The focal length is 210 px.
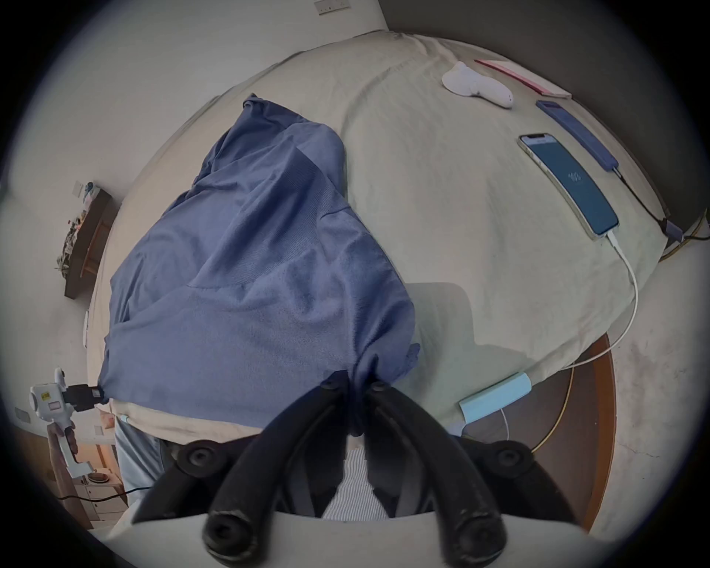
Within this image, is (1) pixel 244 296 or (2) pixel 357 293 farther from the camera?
(1) pixel 244 296

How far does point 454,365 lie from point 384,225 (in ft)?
0.381

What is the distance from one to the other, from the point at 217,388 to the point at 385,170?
25.7cm

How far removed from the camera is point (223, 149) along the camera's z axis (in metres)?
0.252

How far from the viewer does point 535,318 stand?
0.111 meters

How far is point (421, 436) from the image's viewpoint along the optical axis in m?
0.053

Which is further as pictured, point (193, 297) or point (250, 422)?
point (193, 297)

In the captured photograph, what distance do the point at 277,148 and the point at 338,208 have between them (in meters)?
0.159

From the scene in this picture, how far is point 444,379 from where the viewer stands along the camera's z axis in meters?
0.118

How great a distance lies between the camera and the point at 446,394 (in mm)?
114

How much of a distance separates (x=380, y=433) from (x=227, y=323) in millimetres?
160

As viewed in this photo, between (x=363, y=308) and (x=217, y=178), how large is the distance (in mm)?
303

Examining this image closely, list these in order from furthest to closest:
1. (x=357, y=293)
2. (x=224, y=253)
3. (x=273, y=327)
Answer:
1. (x=224, y=253)
2. (x=273, y=327)
3. (x=357, y=293)

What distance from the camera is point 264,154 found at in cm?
23.8

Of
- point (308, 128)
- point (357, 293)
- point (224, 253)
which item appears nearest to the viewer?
point (357, 293)

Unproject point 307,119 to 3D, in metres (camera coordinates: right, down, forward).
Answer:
(-0.072, -0.248, 0.249)

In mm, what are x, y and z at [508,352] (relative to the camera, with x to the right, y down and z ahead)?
(102, 46, 111)

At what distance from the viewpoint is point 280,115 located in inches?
9.70

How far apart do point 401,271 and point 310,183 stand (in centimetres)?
12.1

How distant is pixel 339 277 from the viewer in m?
0.142

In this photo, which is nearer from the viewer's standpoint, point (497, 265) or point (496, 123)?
point (497, 265)

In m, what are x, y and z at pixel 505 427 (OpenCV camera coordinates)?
(0.102, 0.097, 0.096)

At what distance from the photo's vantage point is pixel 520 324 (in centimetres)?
11.4
